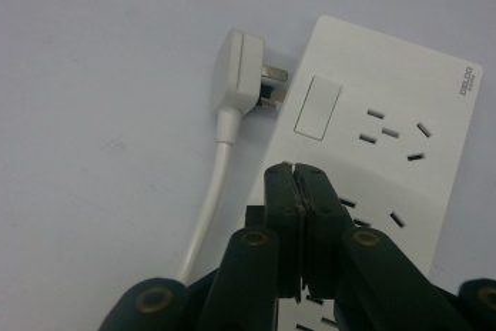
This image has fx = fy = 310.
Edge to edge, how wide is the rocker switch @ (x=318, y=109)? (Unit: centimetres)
1.3 cm.
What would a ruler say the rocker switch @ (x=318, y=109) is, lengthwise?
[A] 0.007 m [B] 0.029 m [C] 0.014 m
B
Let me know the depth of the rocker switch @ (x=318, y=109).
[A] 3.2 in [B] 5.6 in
B
